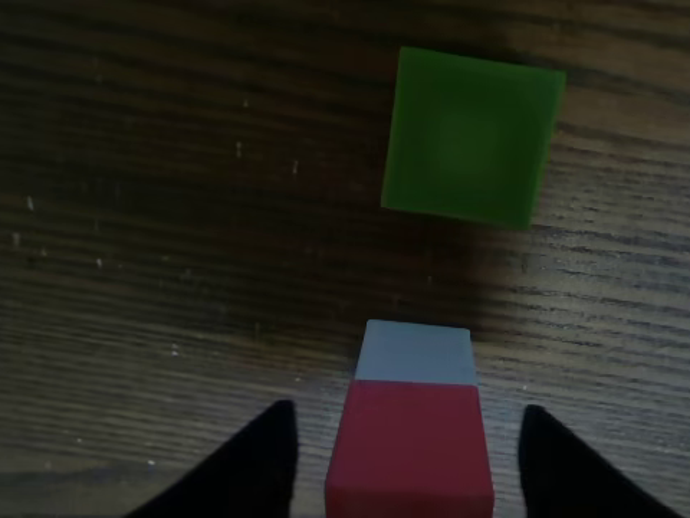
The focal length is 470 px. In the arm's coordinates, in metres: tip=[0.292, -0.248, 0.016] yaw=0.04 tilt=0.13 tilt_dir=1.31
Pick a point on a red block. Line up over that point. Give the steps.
Red block: pixel (410, 459)
Where the gripper would land: (406, 363)
Gap right in the image ≈ 0.003 m
Gap up in the image ≈ 0.013 m (measured in the arm's xy plane; from this camera angle, the point appears below the landing spot)
Image right, in the arm's axes = (cos(yaw), sin(yaw)) = (cos(0.04), sin(0.04)) = (0.999, 0.040)
Image up, in the arm's axes = (-sin(yaw), cos(yaw)) = (-0.040, 0.999)
Move = gap right * image right + gap up * image up = 0.003 * (0.999, 0.040) + 0.013 * (-0.040, 0.999) = (0.002, 0.013) m
Goal = tip + move = (0.292, -0.248) + (0.002, 0.013) = (0.294, -0.235) m
Distance to move = sqrt(0.002^2 + 0.013^2) = 0.013 m
Already lined up (within 0.02 m)? 0.013 < 0.02, so yes
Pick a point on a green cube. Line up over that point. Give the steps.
Green cube: pixel (475, 105)
Where the gripper would land: (406, 363)
Gap right in the image ≈ 0.012 m
Gap up in the image ≈ 0.065 m
Image right, in the arm's axes = (cos(yaw), sin(yaw)) = (cos(0.04), sin(0.04)) = (0.999, 0.040)
Image up, in the arm's axes = (-sin(yaw), cos(yaw)) = (-0.040, 0.999)
Move = gap right * image right + gap up * image up = 0.012 * (0.999, 0.040) + 0.065 * (-0.040, 0.999) = (0.009, 0.065) m
Goal = tip + move = (0.292, -0.248) + (0.009, 0.065) = (0.301, -0.183) m
Distance to move = sqrt(0.009^2 + 0.065^2) = 0.066 m
Already lined up (within 0.02 m)? 0.066 >= 0.02, so no
